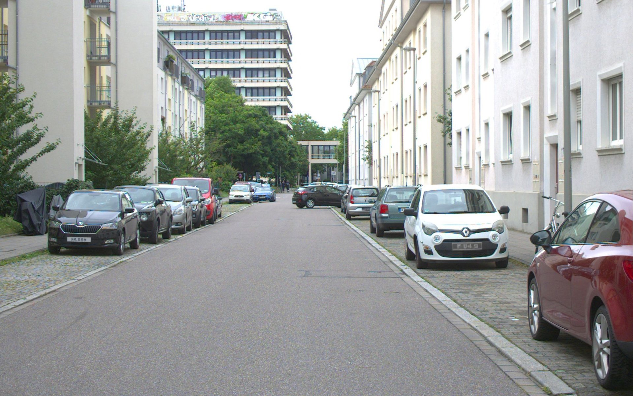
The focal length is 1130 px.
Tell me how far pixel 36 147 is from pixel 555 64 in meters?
17.4

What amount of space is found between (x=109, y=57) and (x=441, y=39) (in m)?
23.8

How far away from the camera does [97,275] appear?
1966 centimetres

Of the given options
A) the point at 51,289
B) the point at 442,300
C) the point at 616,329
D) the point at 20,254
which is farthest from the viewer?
the point at 20,254

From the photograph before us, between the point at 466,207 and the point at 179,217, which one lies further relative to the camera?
the point at 179,217

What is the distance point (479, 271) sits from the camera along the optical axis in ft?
63.4

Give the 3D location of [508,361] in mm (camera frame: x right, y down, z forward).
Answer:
(1649, 1409, 9578)

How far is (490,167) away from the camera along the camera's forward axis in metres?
42.2

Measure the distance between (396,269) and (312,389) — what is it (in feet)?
39.0

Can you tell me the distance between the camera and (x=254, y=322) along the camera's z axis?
12.1 meters

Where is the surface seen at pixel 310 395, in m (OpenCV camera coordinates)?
(-0.03, 1.41, 7.98)

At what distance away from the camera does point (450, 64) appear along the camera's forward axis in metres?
54.5

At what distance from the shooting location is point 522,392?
8185 millimetres

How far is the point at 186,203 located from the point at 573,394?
2967 centimetres

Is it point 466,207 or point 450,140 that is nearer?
point 466,207

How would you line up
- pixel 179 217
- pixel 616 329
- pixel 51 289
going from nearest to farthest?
pixel 616 329 < pixel 51 289 < pixel 179 217

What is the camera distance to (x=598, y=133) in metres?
23.7

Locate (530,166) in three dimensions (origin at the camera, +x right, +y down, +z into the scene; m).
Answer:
(5.96, -0.76, 31.12)

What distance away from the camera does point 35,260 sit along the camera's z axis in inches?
897

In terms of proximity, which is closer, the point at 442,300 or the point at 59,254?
the point at 442,300

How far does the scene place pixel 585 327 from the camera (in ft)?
29.8

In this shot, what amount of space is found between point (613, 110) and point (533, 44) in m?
7.90

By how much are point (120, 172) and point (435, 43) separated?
678 inches
